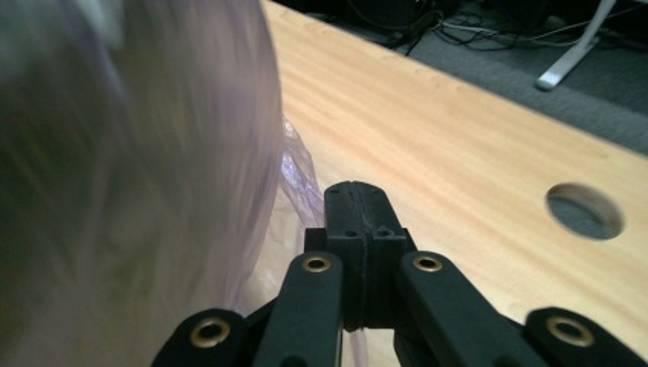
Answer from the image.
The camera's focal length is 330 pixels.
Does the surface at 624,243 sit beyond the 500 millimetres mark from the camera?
No
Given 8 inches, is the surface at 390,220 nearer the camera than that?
Yes
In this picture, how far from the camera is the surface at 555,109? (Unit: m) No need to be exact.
1.26 metres, roughly.
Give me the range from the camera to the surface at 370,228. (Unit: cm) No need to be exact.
8 centimetres from the camera.
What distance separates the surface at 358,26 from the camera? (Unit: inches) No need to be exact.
61 inches, roughly.
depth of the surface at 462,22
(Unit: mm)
I'd say 1680 millimetres.
